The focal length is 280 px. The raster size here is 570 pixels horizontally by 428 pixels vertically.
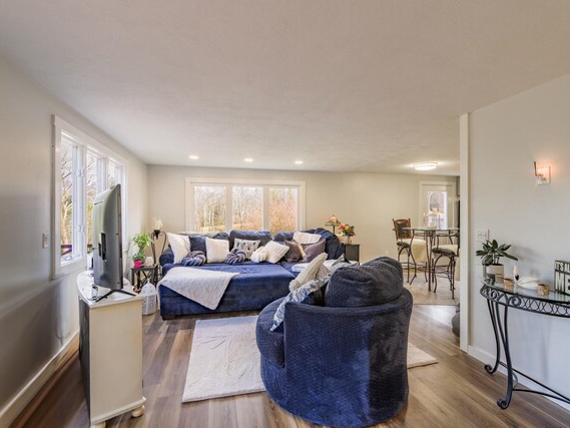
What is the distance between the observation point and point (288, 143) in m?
3.91

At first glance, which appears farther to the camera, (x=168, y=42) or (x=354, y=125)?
(x=354, y=125)

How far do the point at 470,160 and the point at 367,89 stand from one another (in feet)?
4.44

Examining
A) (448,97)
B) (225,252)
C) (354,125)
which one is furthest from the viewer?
(225,252)

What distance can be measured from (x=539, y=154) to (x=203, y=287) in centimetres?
361

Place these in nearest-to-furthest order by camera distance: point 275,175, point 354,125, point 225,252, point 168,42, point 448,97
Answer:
point 168,42
point 448,97
point 354,125
point 225,252
point 275,175

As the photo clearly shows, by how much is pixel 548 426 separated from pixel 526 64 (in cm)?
234

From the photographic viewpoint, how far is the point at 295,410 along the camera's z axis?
1846mm

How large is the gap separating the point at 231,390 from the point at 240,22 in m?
2.41

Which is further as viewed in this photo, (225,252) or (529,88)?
(225,252)

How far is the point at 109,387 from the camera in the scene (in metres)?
1.74

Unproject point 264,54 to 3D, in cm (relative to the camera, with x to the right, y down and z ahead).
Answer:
(-12, -97, 170)

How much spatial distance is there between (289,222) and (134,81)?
4646mm

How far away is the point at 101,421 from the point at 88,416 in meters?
0.21

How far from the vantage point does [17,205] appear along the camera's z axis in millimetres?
1888

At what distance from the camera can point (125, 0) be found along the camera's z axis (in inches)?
49.4

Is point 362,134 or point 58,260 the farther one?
point 362,134

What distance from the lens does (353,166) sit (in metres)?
5.85

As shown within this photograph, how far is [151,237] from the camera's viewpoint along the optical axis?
17.3 ft

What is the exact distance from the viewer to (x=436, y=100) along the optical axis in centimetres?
239

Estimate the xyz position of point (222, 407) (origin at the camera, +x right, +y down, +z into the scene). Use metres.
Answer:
(-0.43, 1.35, 1.94)

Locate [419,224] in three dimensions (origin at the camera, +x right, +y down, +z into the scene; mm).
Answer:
(3401, 252, 7027)

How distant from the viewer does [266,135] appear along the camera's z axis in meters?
3.51
